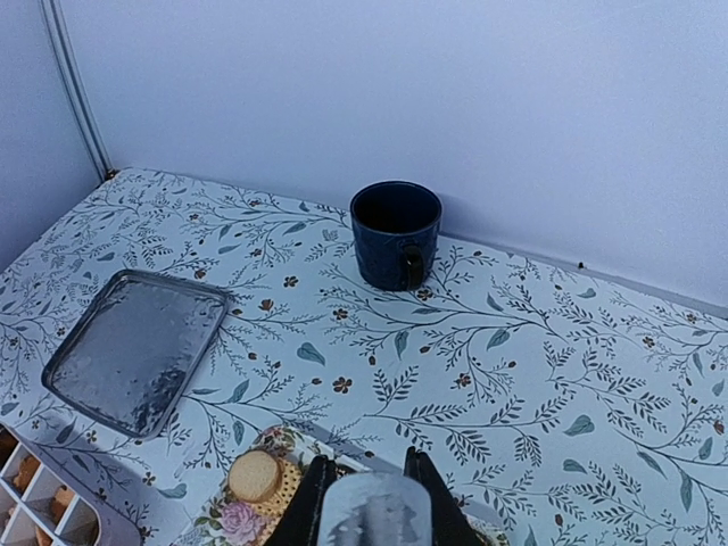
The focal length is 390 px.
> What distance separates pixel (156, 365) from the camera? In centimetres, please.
34.3 cm.
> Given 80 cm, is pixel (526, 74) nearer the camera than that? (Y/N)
Y.
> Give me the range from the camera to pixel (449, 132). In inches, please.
16.0 in.
